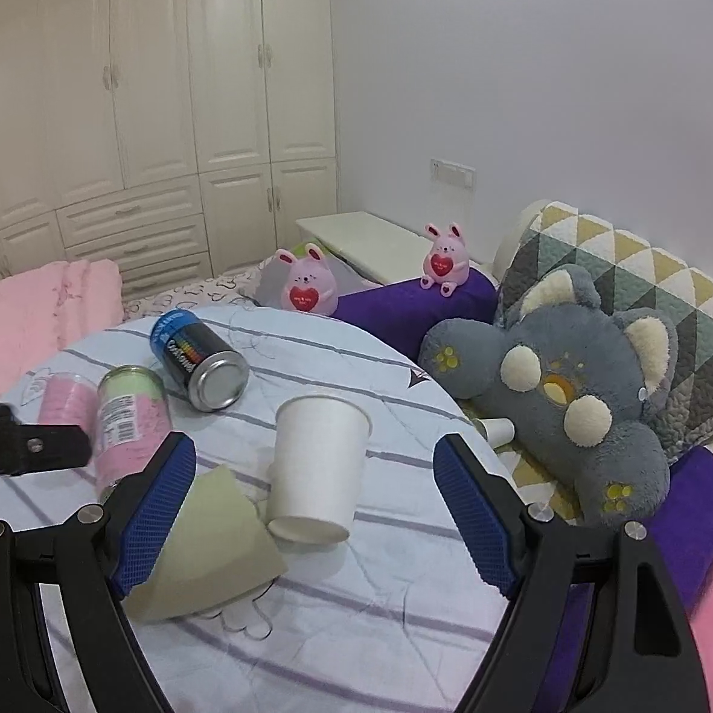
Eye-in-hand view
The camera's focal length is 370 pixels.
Prompt: What's the white paper cup at (320, 433)'s width?
Response: About 57 mm

Prompt: Which is at a greater distance from the camera, the CoolTowel can at (203, 365) or the white paper cup at (320, 433)?
Response: The CoolTowel can

Prompt: I'm curious how wide the CoolTowel can at (203, 365) is.
Response: About 58 mm

Prompt: In three-dimensional space, how far apart are the CoolTowel can at (203, 365) and the grey plush toy at (576, 376)?
Response: About 618 mm

Prompt: Please tell me the depth of the grey plush toy as seen from the camera.
Response: About 549 mm

